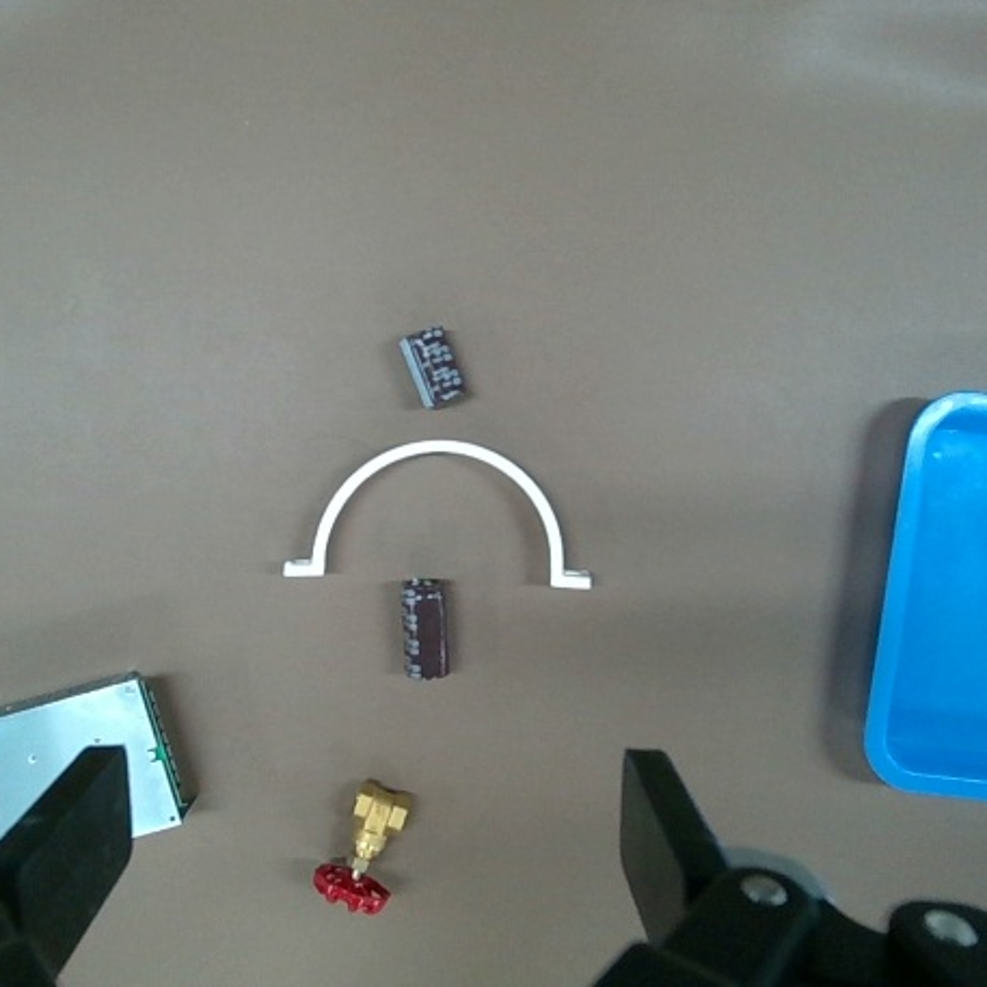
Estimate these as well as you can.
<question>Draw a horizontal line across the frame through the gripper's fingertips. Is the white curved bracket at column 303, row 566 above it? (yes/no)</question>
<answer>Yes.</answer>
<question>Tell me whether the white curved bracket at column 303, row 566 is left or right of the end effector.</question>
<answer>It's left for the white curved bracket at column 303, row 566.</answer>
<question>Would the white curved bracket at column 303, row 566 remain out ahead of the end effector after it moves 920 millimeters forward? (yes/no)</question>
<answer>No.</answer>
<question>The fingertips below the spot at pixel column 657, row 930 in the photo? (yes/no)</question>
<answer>No.</answer>
